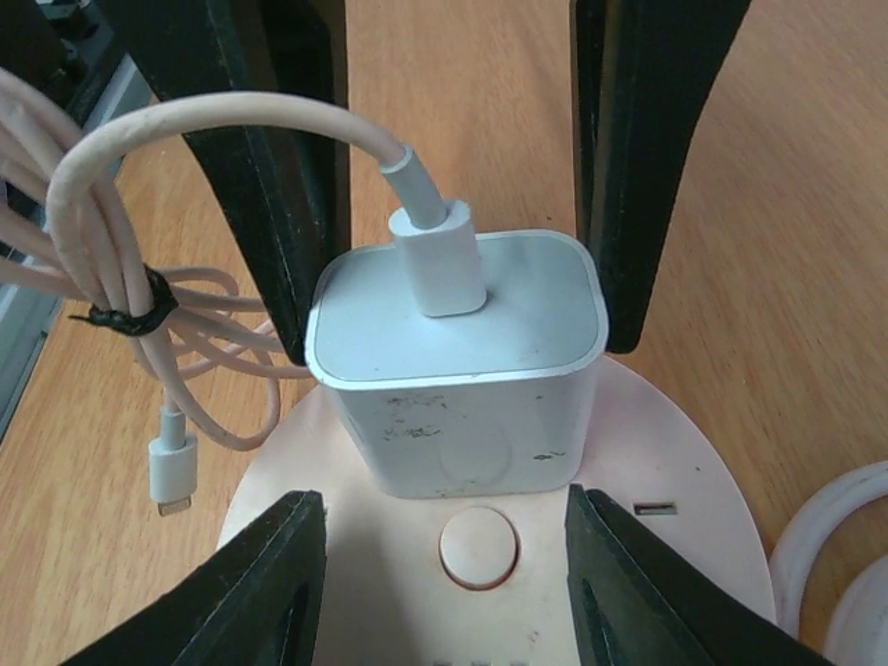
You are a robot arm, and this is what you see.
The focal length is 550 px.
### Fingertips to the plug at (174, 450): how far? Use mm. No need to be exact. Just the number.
53

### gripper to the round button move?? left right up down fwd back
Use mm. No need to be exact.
right 7, down 7, forward 1

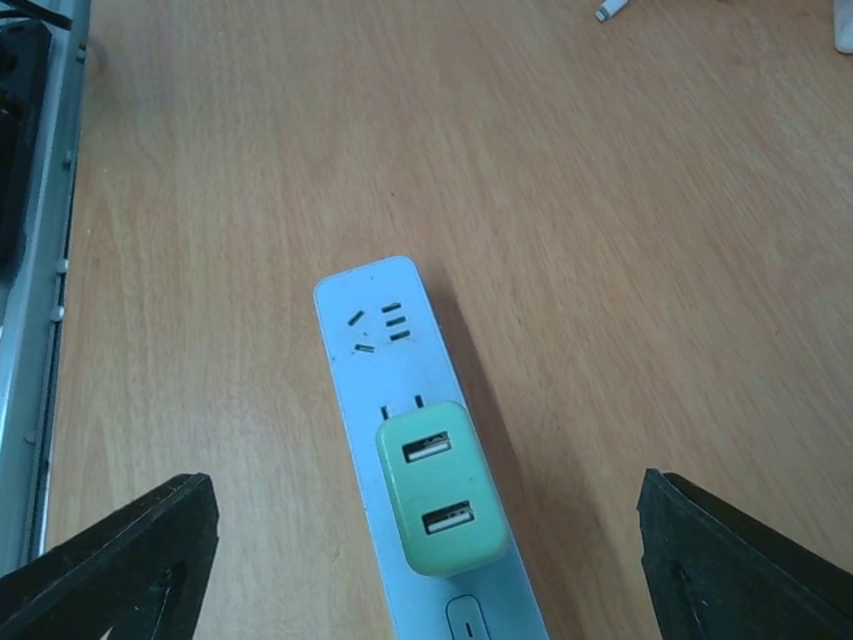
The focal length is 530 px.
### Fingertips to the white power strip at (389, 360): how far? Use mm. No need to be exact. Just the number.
102

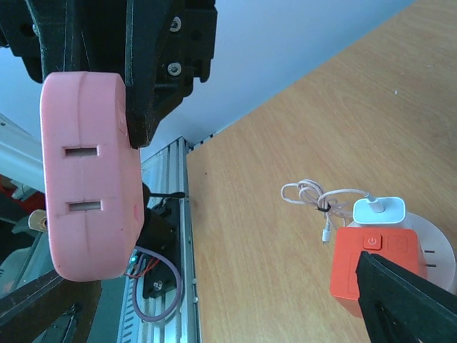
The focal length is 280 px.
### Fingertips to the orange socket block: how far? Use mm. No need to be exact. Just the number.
173

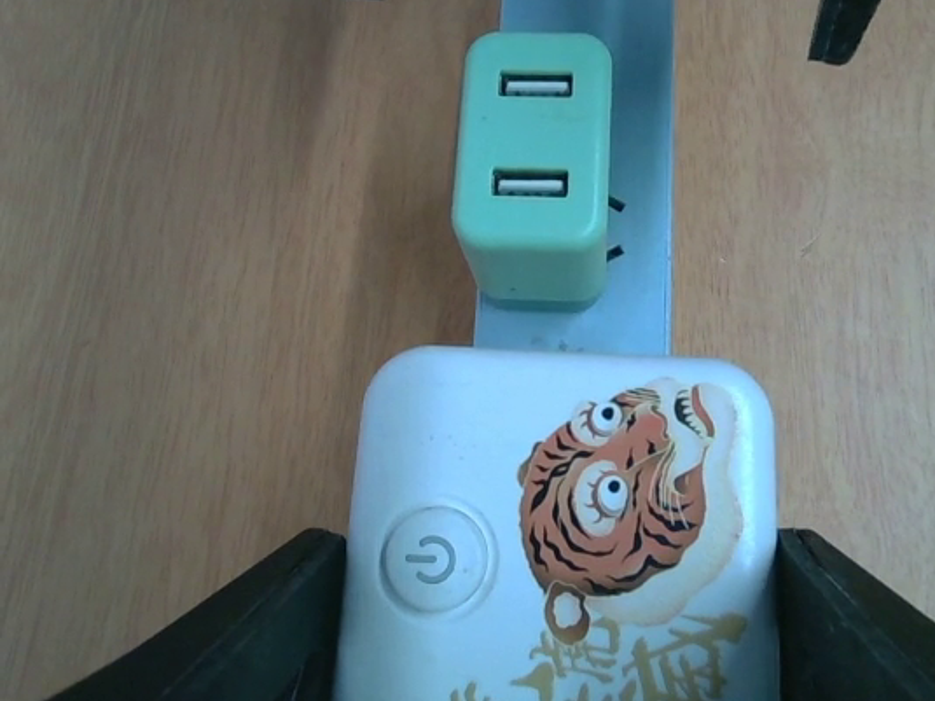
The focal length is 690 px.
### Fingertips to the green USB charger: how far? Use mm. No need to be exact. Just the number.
54

